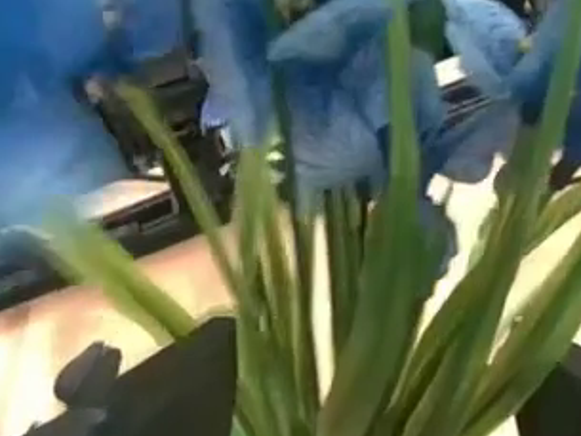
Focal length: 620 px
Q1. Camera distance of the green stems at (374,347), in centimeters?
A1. Approximately 10.1 centimeters.

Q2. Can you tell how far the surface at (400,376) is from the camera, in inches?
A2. Estimated at 4.0 inches.

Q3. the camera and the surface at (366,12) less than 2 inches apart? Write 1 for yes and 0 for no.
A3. 0

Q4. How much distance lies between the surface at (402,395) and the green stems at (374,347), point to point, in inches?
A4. About 0.4 inches apart.

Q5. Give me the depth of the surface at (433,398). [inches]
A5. I'd estimate 3.9 inches.

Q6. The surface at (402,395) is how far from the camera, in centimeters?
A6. Depth: 10.2 centimeters.

